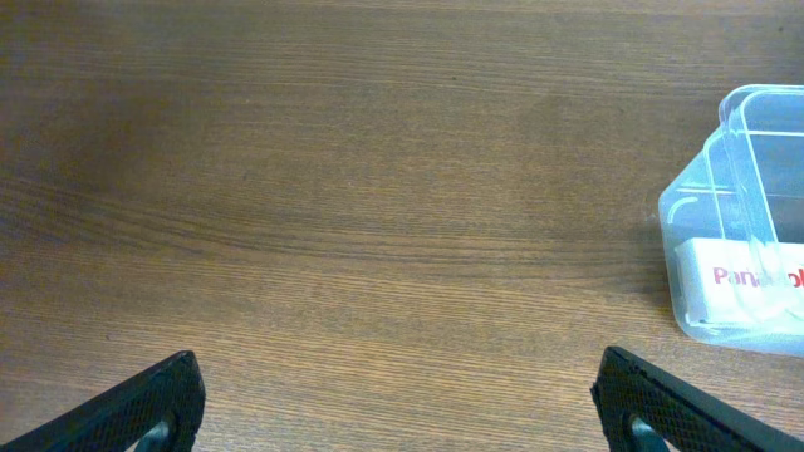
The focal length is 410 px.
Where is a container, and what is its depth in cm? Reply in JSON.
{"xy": [733, 200], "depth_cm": 23.0}
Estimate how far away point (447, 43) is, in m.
0.397
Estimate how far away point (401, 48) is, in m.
0.398
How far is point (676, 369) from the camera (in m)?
0.260
